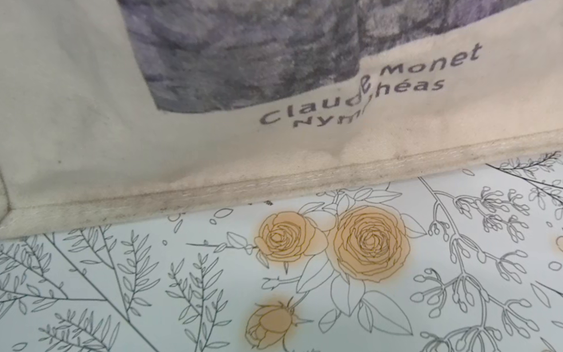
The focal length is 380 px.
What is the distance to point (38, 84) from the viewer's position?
0.539 ft

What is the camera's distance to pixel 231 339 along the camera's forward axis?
0.557 ft

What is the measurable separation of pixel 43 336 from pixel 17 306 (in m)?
0.020

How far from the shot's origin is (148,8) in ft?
0.358

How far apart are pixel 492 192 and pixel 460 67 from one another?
69 mm

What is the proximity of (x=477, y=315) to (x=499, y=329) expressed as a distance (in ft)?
0.033

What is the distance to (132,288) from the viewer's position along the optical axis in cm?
19.1

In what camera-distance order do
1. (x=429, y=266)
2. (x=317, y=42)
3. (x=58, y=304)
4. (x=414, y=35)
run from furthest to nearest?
(x=58, y=304)
(x=429, y=266)
(x=414, y=35)
(x=317, y=42)

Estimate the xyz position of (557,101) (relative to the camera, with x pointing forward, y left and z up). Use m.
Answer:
(0.183, -0.151, 0.039)

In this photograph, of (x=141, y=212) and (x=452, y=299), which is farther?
(x=141, y=212)

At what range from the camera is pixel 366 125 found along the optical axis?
18.7 cm

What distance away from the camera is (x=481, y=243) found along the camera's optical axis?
0.567 ft

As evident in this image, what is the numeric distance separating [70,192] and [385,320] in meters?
0.154

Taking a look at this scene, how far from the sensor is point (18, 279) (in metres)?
0.203

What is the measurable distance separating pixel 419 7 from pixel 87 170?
0.152 m

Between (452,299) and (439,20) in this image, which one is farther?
(452,299)

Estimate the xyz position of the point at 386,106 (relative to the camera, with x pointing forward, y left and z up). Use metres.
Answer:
(0.176, -0.050, 0.031)

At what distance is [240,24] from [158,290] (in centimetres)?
12.4

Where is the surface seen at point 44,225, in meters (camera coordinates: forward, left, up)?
(0.214, 0.108, -0.022)

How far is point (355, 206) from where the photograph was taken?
0.643 ft

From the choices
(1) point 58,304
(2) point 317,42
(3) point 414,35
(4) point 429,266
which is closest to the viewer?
(2) point 317,42

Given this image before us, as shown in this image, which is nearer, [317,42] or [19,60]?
[317,42]

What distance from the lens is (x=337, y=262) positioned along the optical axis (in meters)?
0.180
